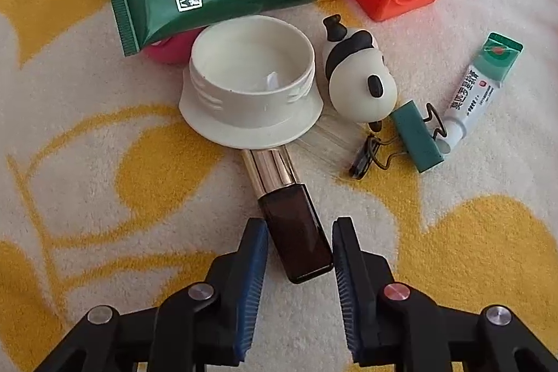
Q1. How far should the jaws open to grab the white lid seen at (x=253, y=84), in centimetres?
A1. 5.5 centimetres or so.

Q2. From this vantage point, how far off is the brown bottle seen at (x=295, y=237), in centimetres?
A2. The brown bottle seen at (x=295, y=237) sits about 12.6 centimetres away.

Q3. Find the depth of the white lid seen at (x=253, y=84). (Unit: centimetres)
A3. It's 12.8 centimetres away.

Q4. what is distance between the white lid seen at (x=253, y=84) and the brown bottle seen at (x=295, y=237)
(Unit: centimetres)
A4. Looks like 6.1 centimetres.

